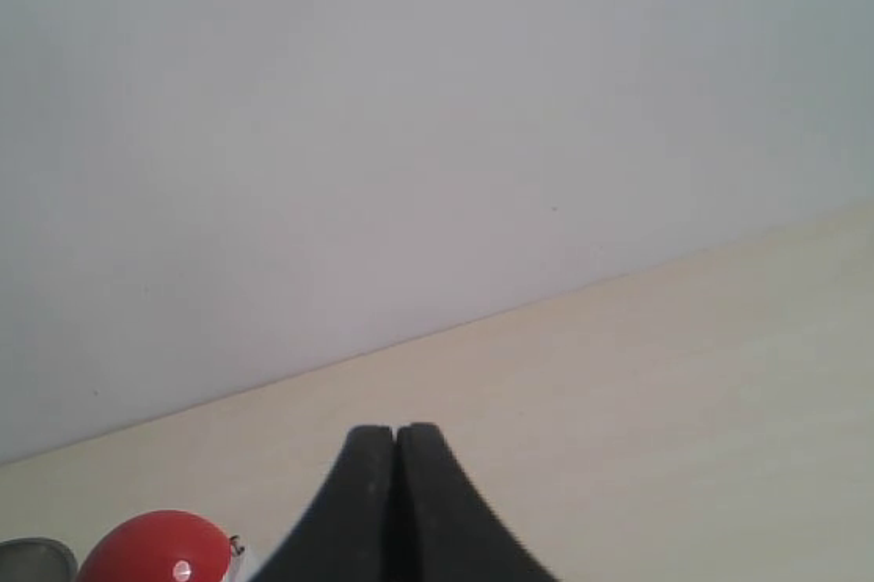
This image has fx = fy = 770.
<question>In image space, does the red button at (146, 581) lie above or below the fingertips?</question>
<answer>Below.</answer>
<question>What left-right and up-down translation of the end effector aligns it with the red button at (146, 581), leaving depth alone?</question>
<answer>4.9 inches left, then 8.8 inches down.</answer>
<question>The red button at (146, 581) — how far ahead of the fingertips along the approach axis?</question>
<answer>8.9 inches.</answer>
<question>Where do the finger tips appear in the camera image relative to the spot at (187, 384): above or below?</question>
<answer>Below.</answer>
